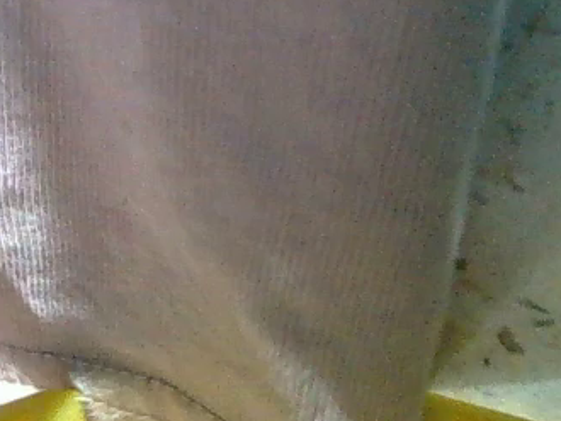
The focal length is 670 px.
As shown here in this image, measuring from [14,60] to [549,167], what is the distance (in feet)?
0.176

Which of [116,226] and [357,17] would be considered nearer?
[357,17]

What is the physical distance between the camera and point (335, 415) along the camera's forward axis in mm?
70

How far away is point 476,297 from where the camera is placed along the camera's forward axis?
0.249 ft

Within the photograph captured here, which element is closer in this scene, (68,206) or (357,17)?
(357,17)

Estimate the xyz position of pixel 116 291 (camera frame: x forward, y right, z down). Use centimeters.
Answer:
(8.0, -2.0, 1.0)

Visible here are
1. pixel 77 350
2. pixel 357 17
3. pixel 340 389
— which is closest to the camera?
pixel 357 17

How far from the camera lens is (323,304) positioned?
0.206 ft

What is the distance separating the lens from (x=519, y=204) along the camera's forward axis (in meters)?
0.066

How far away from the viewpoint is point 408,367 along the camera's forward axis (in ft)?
0.221

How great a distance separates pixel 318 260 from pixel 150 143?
19mm

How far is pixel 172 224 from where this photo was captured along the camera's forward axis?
6.7cm

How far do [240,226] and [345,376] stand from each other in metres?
0.019

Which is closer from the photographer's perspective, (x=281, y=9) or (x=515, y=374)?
(x=281, y=9)

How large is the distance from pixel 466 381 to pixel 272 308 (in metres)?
0.033

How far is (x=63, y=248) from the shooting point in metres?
0.079

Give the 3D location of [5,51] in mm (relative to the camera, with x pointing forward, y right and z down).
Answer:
(66, -29, -17)

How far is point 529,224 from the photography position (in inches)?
2.65

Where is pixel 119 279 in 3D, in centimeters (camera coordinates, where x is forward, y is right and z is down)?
(7.8, -1.9, 0.8)

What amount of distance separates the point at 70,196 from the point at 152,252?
1.2 cm

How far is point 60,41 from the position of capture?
6.4 centimetres

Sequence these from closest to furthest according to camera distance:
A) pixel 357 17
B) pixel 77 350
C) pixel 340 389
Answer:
pixel 357 17, pixel 340 389, pixel 77 350
